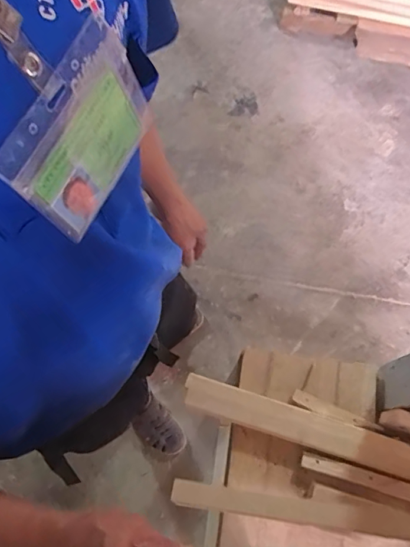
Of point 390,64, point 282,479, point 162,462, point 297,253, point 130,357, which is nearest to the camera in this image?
point 130,357

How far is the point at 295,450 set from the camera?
0.643 m

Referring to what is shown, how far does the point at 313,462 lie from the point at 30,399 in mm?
429

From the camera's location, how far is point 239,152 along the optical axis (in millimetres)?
1675

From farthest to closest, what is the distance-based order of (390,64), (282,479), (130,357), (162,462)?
(390,64), (162,462), (282,479), (130,357)

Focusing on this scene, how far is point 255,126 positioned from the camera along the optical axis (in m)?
1.716

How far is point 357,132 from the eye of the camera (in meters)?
1.712

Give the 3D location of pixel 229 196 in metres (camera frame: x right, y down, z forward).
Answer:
(0.085, -0.262, 1.627)

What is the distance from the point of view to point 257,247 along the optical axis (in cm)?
157.3

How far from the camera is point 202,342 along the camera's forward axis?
148.2cm

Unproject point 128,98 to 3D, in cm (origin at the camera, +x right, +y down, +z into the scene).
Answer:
(-4.6, -10.5, 29.4)

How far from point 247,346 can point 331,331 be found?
0.906ft

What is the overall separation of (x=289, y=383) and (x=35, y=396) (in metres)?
0.406

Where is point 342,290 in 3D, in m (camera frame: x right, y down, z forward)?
(0.454, 0.059, 1.502)

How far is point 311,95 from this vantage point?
174.7cm

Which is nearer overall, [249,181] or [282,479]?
[282,479]

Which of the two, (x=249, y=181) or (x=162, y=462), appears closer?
(x=162, y=462)

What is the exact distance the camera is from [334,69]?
1804 mm

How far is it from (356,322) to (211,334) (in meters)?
0.469

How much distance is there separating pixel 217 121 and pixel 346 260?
26.83 inches

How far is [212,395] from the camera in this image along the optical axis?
0.658 m

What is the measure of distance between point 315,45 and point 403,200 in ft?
2.236

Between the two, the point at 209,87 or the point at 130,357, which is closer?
the point at 130,357
